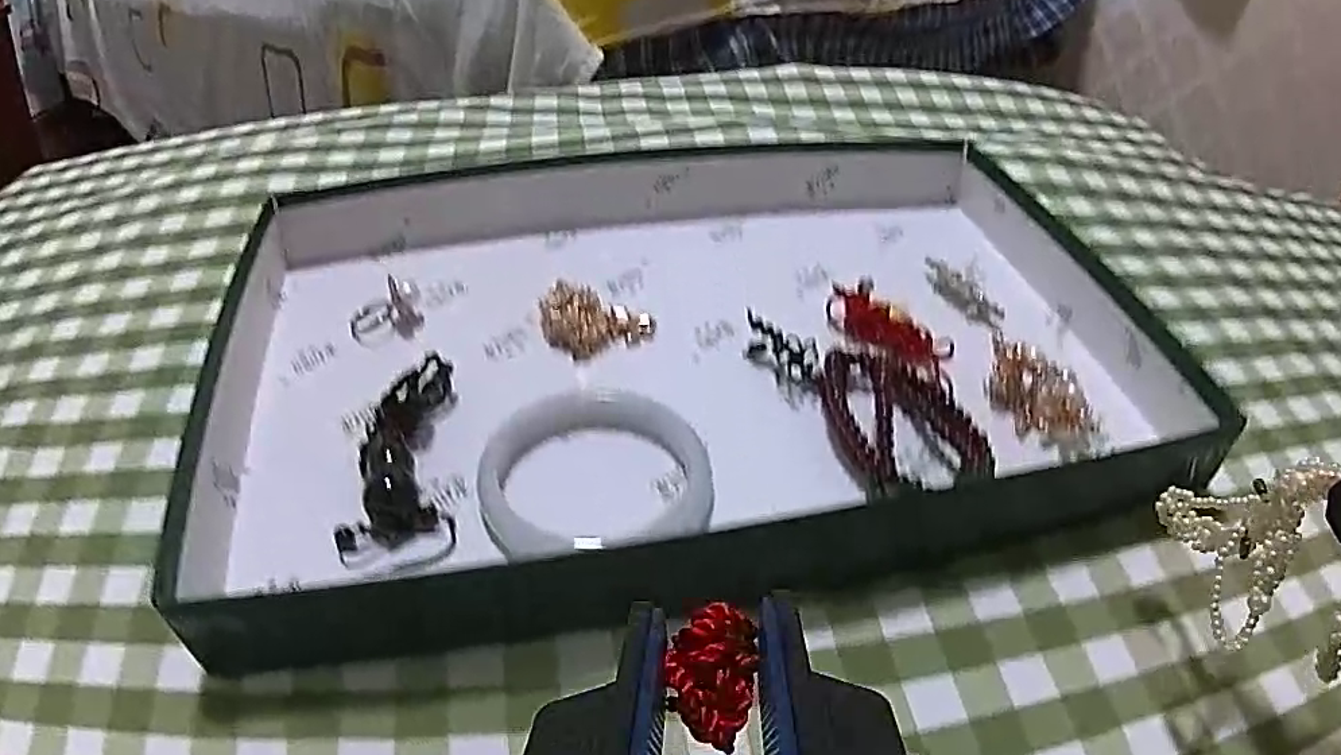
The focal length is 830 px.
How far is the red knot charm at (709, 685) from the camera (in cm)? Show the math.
Physical size ≈ 2.2 cm
Opposite edges: (703, 744), (718, 600)
Size in pixels = sqrt((718 - 703)^2 + (744 - 600)^2) = 145 px
Distance = focal length * physical size / size in pixels = 830 * 2.2 / 145 = 12.6 cm
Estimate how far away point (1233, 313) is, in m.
0.360
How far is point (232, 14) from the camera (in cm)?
76.7
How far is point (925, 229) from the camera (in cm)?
37.8
